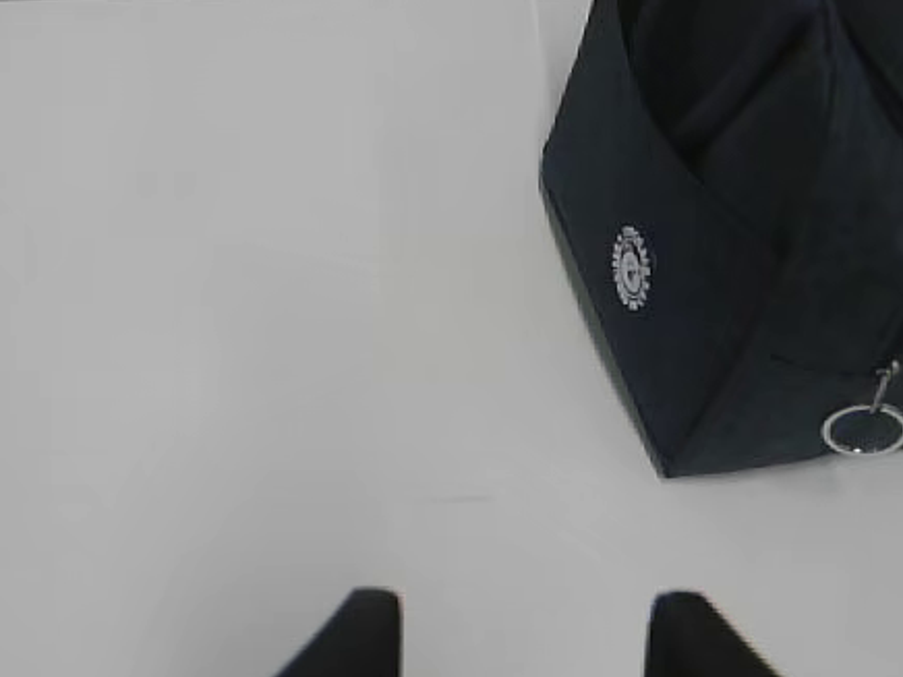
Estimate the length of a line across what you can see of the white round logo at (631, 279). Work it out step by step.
Real span ≈ 3.1 cm
Opposite edges: (631, 226), (631, 309)
Span in the image = 309 - 226 = 83 px
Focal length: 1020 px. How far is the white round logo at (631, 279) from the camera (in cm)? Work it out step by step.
Depth = focal length · real span / span in the image = 1020 · 3.1 / 83 = 38.1 cm
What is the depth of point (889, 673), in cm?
33.3
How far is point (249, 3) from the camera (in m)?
0.577
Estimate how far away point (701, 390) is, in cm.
34.6
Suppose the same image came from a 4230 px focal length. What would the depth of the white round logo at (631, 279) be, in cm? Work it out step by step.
Depth = focal length · real span / span in the image = 4230 · 3.1 / 83 = 158.0 cm
